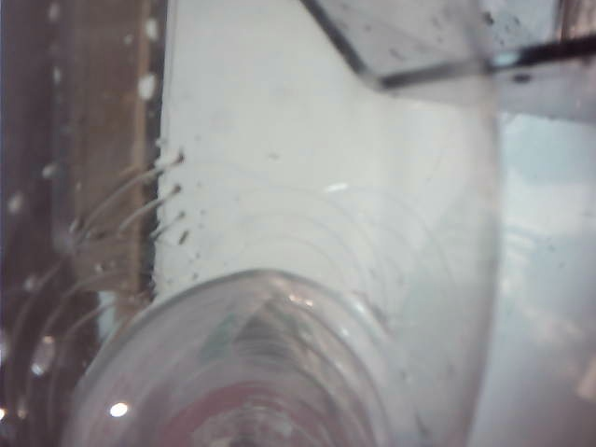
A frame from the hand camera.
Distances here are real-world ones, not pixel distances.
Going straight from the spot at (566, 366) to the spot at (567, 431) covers 0.021 m.
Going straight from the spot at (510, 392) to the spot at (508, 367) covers 0.009 m.
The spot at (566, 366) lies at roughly 0.136 m from the camera.
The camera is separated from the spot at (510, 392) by 0.150 m.
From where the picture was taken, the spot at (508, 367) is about 0.151 m away.
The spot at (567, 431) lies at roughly 0.136 m from the camera.
